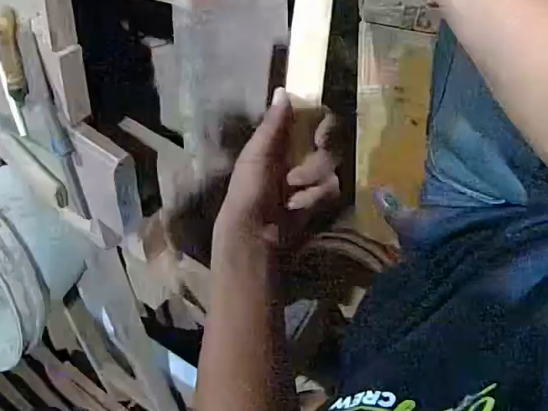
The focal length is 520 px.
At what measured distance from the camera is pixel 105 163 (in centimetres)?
58.3

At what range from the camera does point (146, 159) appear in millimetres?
866

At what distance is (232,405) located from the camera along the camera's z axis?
16.66 inches

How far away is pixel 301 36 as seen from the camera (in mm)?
389

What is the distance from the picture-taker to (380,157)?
0.593 meters

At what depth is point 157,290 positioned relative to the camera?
1.007 metres

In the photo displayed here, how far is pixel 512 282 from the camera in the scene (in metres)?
0.240

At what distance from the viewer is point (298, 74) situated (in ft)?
1.312

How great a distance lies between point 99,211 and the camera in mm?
649
